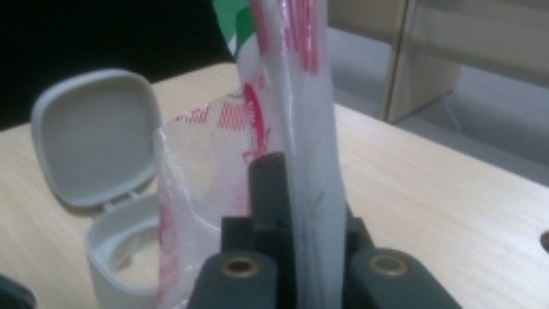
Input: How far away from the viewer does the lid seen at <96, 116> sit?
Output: 25.9 cm
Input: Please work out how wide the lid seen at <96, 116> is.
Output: 7.5 cm
